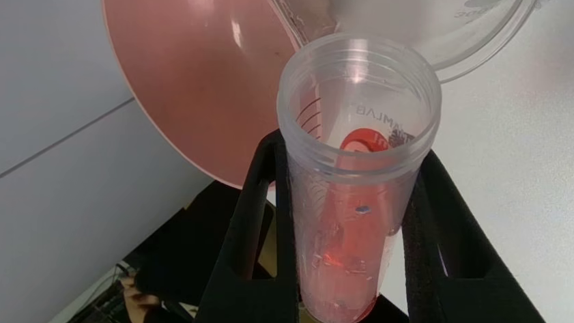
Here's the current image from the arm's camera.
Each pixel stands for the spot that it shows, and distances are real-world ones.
**Question:** For the log: distance between the point at column 554, row 94 and the point at column 240, row 0?
**Answer:** 184 mm

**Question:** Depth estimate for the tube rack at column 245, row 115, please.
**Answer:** not visible

**Question:** Where in the image can you see a pink bowl?
**Answer:** column 183, row 52

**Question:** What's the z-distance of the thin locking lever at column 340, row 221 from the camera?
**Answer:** not in the image

